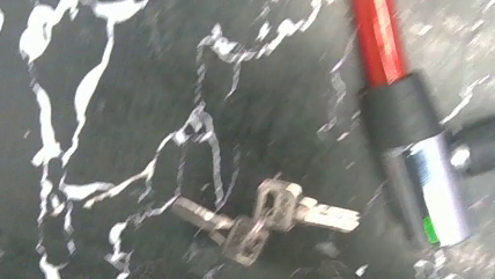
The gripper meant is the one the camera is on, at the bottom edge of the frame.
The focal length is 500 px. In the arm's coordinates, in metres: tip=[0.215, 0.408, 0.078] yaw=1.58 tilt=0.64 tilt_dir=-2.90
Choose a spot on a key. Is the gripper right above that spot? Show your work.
Key: pixel (287, 208)
Going straight down, the gripper lands at: (267, 220)
Gap right in the picture ~ 0.008 m
Gap up in the picture ~ 0.005 m
Picture right, in the arm's axes = (cos(yaw), sin(yaw)) = (cos(1.58), sin(1.58)) = (-0.009, 1.000)
Picture up, in the arm's axes = (-sin(yaw), cos(yaw)) = (-1.000, -0.009)
Move = gap right * picture right + gap up * picture up = 0.008 * (-0.009, 1.000) + 0.005 * (-1.000, -0.009) = (-0.005, 0.008) m
New position = tip + move = (0.215, 0.408) + (-0.005, 0.008) = (0.210, 0.416) m
Distance to move = sqrt((-0.005)**2 + 0.008**2) = 0.009 m
Lined up (within 0.02 m)? 0.009 < 0.02, so yes
